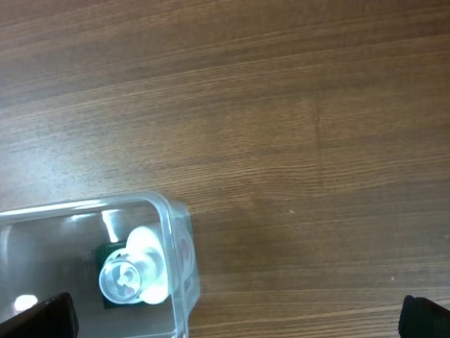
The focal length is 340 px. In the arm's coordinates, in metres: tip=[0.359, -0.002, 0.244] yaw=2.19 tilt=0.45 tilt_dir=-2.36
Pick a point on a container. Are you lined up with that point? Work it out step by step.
Container: at (10, 257)
Where the gripper would land: (267, 225)
Error right in the picture ~ -0.291 m
Error up in the picture ~ -0.042 m
Picture right, in the arm's axes = (cos(yaw), sin(yaw)) = (cos(2.19), sin(2.19)) = (-0.580, 0.814)
Picture up, in the arm's axes = (-sin(yaw), cos(yaw)) = (-0.814, -0.580)
Move = error right * picture right + error up * picture up = -0.291 * (-0.580, 0.814) + (-0.042) * (-0.814, -0.580) = (0.203, -0.213) m
Goal = tip + move = (0.359, -0.002) + (0.203, -0.213) = (0.562, -0.215) m
Distance to move = sqrt(0.203**2 + (-0.213)**2) = 0.294 m
Lined up (within 0.02 m)? 0.294 >= 0.02, so no
